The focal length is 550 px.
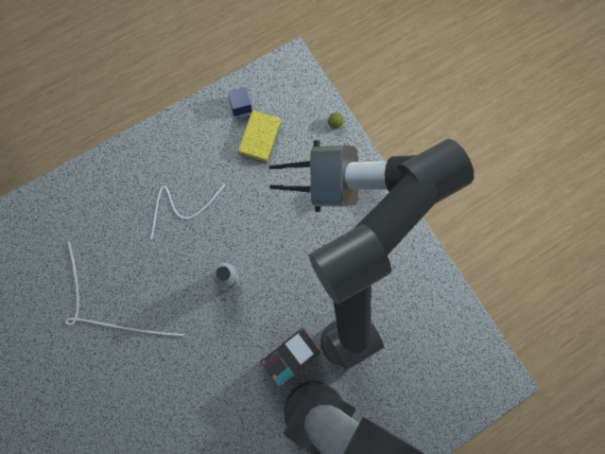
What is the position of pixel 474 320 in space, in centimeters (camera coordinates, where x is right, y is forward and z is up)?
(40.3, 130.4, -21.9)

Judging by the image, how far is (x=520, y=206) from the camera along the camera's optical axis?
7.219ft

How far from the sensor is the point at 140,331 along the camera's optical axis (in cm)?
124.9

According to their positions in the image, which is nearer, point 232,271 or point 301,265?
point 232,271

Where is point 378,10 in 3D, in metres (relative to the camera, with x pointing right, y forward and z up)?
(0.322, 2.349, 0.914)

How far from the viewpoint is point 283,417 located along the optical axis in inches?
48.57

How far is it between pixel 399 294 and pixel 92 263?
0.718m

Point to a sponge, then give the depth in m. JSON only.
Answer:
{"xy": [259, 136], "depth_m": 1.342}

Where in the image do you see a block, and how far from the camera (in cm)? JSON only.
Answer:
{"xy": [239, 101], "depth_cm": 133.6}

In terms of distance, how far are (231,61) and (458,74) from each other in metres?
0.943

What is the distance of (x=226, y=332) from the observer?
1.265 m

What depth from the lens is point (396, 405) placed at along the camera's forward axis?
1.253 metres

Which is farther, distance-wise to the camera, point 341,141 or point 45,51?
point 45,51

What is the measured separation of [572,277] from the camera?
215.1 centimetres

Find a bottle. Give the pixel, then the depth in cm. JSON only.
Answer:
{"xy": [225, 276], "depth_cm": 118.3}

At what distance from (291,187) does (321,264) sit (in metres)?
0.297

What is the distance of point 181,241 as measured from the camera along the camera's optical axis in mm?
1303

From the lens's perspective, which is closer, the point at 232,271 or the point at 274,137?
the point at 232,271

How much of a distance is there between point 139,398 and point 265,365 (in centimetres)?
29.5

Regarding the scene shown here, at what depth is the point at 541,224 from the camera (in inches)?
86.20

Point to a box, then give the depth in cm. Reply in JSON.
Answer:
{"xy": [290, 357], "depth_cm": 119.1}
